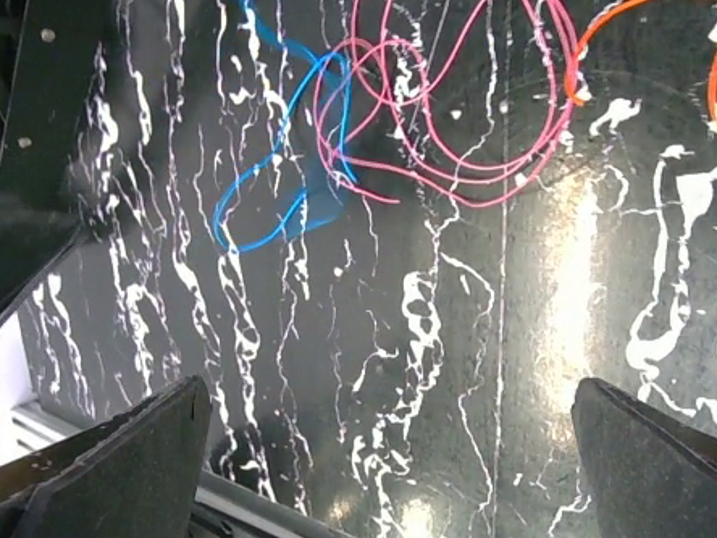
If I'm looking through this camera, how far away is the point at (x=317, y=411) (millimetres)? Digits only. 439
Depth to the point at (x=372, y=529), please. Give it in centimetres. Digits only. 43.0
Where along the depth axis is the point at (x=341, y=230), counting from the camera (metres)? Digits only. 0.390
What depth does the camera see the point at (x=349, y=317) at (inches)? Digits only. 15.8
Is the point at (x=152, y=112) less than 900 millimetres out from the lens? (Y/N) Y.
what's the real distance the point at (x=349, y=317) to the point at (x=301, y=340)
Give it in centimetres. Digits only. 5.0
